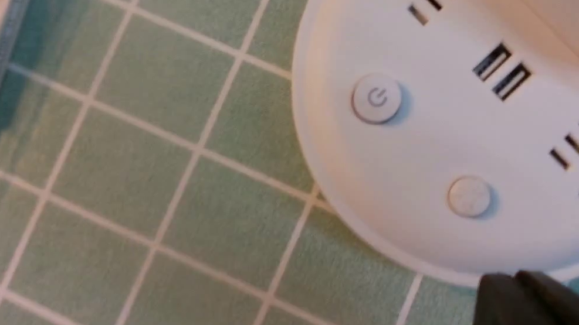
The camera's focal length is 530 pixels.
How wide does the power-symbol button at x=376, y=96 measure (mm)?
15 millimeters wide.
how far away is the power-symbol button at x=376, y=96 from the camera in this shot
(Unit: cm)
Its depth is about 16.7 centimeters.
